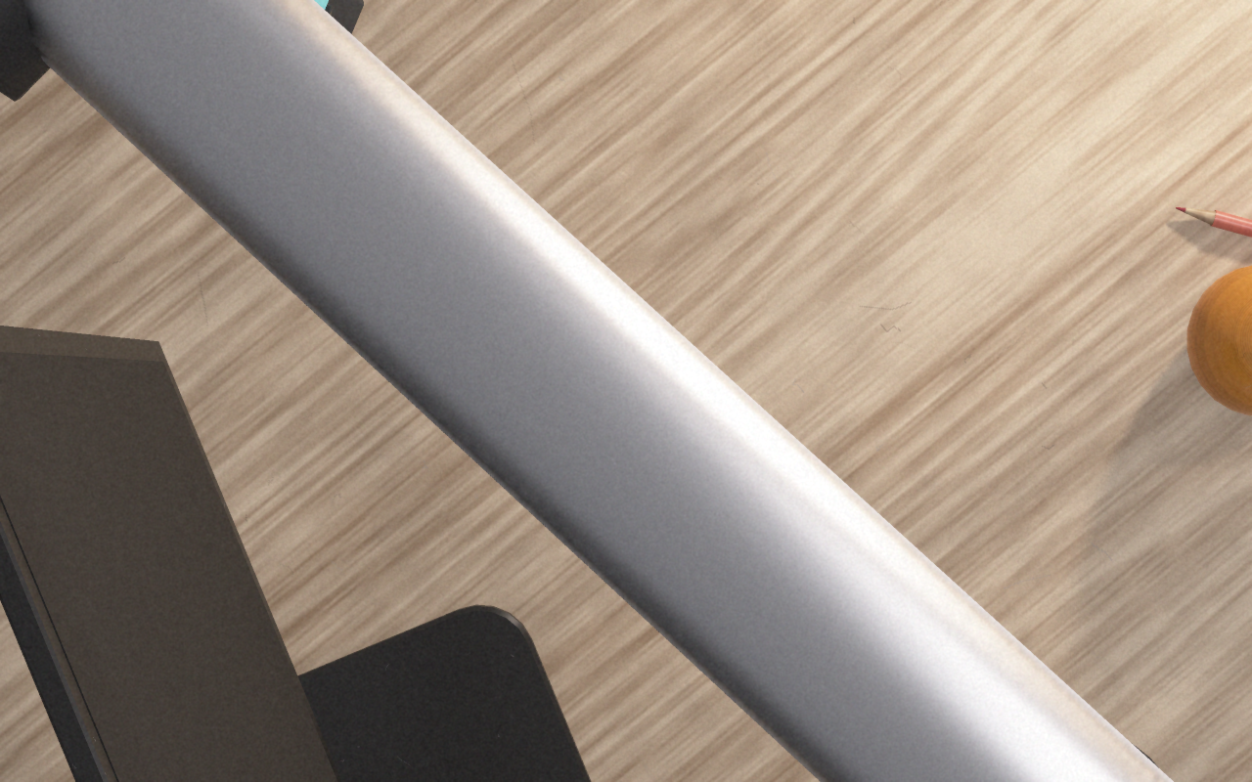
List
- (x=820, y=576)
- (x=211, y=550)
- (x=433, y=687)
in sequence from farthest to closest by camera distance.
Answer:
(x=433, y=687) → (x=211, y=550) → (x=820, y=576)

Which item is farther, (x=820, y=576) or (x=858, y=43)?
(x=858, y=43)

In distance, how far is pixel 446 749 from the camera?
1077 millimetres

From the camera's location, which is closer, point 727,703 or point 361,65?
point 361,65

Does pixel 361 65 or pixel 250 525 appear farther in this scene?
pixel 250 525

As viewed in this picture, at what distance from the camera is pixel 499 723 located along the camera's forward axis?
1.08m

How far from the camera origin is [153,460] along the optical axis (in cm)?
83.7

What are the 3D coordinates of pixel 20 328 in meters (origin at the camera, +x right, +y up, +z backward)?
(-0.186, 0.019, -0.726)

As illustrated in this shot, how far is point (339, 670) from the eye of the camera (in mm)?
1077

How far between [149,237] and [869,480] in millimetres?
348

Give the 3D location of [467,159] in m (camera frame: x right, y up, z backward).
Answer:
(-0.037, 0.054, -0.553)

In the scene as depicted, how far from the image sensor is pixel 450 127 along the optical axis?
0.56m

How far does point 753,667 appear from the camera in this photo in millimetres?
532

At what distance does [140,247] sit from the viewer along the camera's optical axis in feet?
3.56

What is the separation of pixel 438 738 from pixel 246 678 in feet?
0.81

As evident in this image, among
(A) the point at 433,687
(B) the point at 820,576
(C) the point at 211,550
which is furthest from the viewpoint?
(A) the point at 433,687

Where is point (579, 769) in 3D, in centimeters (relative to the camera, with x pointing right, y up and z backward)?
(-2.1, -17.2, -107.7)

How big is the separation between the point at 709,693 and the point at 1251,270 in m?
0.31

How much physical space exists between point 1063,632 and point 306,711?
1.189 ft

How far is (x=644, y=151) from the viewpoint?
1087 millimetres

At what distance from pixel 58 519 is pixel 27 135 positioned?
1.484 feet

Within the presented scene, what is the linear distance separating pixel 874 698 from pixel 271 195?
7.03 inches

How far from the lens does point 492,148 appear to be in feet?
3.56
